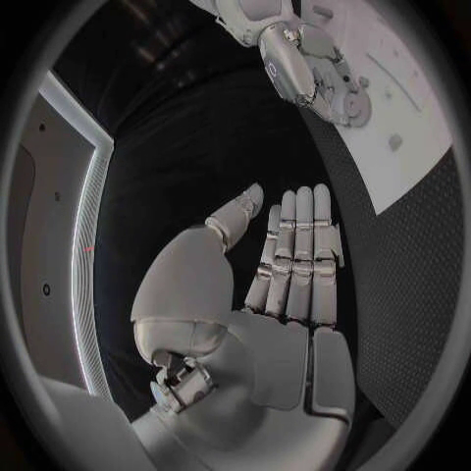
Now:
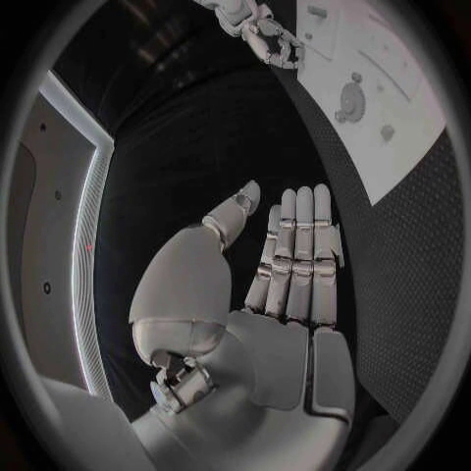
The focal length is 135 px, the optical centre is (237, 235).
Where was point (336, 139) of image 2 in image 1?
[338, 142]
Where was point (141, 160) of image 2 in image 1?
[141, 160]
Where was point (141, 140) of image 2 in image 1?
[141, 140]
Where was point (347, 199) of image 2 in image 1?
[349, 202]
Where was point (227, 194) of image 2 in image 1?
[228, 195]
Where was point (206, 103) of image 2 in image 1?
[206, 103]
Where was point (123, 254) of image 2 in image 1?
[123, 255]
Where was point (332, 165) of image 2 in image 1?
[334, 167]
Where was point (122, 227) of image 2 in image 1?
[122, 227]
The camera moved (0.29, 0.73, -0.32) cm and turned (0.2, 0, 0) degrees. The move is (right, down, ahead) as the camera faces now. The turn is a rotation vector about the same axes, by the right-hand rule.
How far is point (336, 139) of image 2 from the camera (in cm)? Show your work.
Same point in image 1: (338, 142)
Lens distortion: too large to triangulate
Estimated depth ≈ 23.7 cm
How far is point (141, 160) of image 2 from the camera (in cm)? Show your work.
Same point in image 1: (141, 160)
Lens distortion: too large to triangulate
Estimated depth ≈ 91.2 cm
